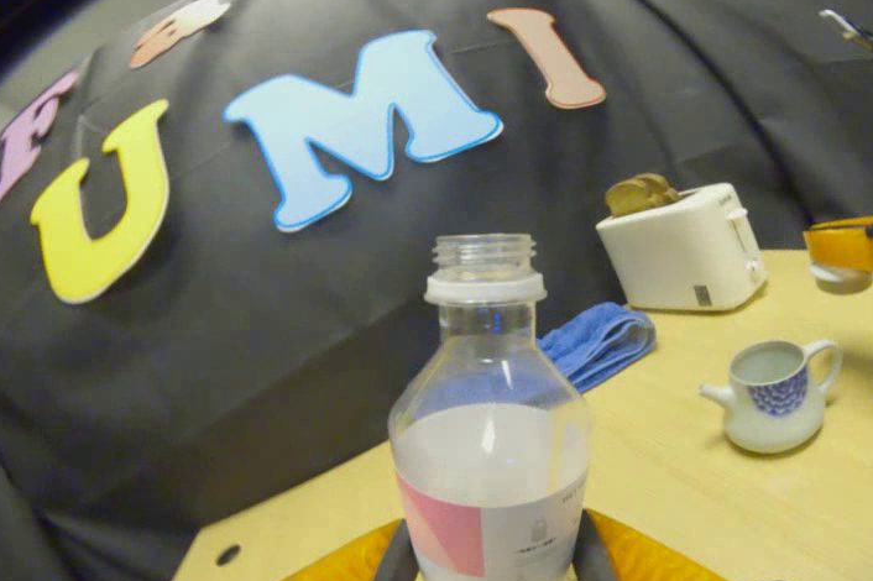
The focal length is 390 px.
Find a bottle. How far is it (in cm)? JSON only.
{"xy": [490, 422], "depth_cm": 9.4}
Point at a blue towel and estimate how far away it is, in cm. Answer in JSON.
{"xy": [605, 338], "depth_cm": 52.5}
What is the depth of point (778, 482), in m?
0.214
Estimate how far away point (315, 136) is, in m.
0.454
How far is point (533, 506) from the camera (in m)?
0.093
